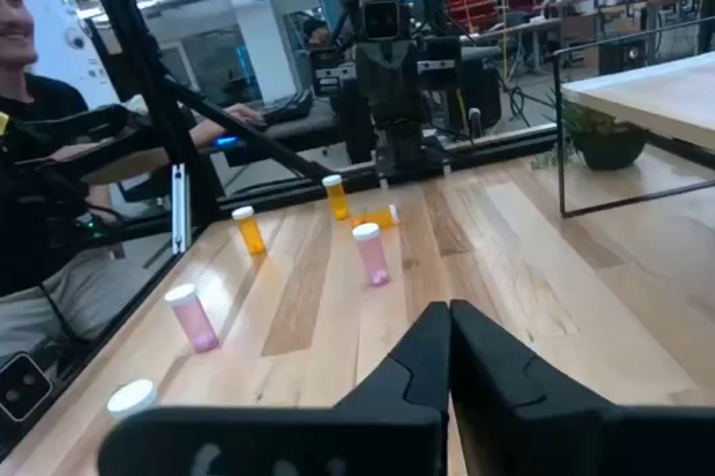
> Compared with the white cap at pixel <135, 397>, does the pink vial at pixel <182, 298> have more room between it and the photo's top edge?
no
> Compared with the left side of the image, does the right side show less or more of the pink vial at pixel <182, 298>?
less
> In a NumPy image array indexed as img[row, col] with row 0 at the top, is the row index of the pink vial at pixel <182, 298> larger than that of the white cap at pixel <135, 397>?
no
> If you pull the pink vial at pixel <182, 298> toward the centre of the photo, on which side of it are you, left or right?
right
